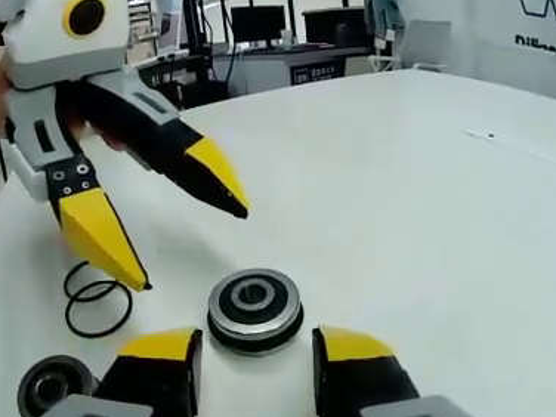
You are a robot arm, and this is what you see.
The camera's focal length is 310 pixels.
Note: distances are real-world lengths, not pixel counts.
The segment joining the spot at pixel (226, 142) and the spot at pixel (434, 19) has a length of 2217 mm.
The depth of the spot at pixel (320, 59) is 2014 mm.
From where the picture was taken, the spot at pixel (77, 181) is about 113 mm away.
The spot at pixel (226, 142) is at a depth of 378 mm.
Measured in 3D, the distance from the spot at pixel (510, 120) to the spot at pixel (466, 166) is 267 mm.
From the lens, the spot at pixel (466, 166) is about 273 mm away.
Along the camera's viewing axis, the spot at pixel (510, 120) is 408 mm out.
